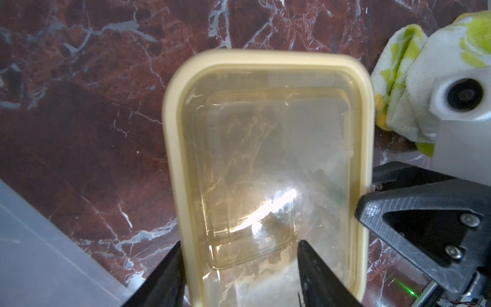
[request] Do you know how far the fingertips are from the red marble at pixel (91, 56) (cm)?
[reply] about 14.7cm
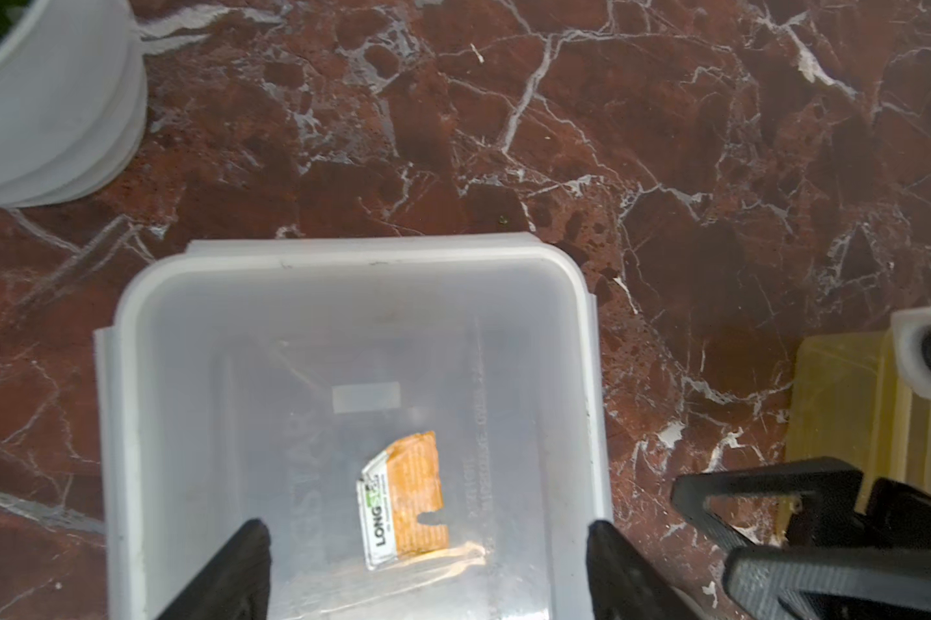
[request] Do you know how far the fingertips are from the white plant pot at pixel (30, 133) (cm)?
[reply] about 15.3cm
